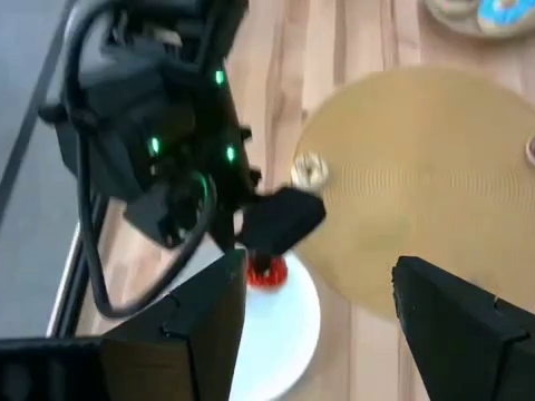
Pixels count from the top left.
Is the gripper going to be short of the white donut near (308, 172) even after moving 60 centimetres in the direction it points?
no
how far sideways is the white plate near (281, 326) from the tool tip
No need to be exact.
left 2 centimetres
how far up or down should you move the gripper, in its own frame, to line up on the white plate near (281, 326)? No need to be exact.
down 23 centimetres
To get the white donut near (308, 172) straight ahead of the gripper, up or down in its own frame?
down
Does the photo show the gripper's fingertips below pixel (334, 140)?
yes
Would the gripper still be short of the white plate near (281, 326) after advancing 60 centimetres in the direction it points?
no
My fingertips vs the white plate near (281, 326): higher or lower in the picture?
higher
